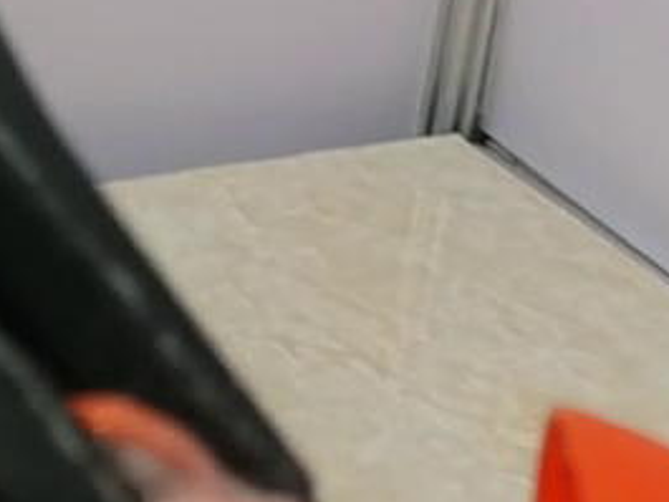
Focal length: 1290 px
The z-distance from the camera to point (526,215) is 83 centimeters.
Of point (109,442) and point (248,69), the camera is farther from point (248,69).
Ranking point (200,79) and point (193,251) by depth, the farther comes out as point (200,79).
